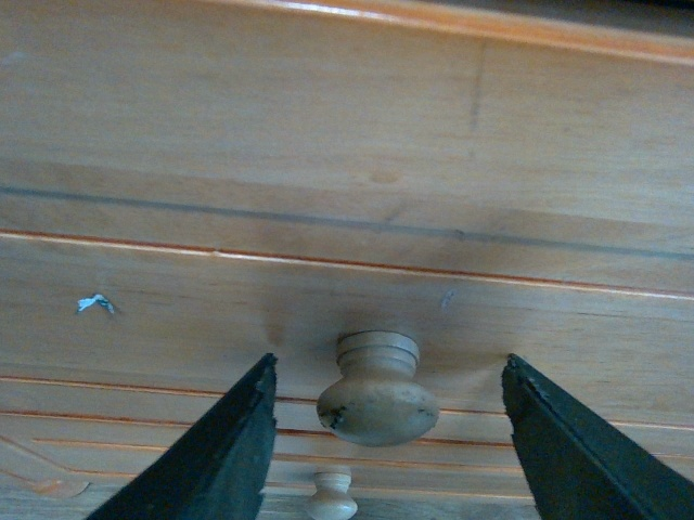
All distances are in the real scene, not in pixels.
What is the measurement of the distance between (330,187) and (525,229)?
0.030m

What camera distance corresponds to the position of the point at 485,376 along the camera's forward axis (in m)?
0.107

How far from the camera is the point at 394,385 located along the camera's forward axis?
0.268 feet

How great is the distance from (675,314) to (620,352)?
1.6 cm

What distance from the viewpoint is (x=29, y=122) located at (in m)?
0.055

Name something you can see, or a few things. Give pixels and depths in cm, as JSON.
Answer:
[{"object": "knob", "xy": [377, 389], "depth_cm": 8.1}]

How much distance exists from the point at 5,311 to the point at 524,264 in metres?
0.102

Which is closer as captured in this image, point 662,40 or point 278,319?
point 662,40

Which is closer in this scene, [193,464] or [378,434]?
[193,464]

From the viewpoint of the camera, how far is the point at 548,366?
0.334ft

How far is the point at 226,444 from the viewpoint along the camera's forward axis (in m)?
0.069

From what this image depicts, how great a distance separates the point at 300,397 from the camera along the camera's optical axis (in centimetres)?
12.1

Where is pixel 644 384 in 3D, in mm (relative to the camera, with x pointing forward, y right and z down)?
(108, 75, 30)

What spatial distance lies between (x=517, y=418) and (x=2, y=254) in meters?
0.103

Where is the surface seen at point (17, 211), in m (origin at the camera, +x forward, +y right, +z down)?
(0.067, -0.051, -0.008)

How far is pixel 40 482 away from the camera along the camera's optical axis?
0.264 meters

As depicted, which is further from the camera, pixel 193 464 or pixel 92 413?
pixel 92 413

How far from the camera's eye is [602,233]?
0.066m
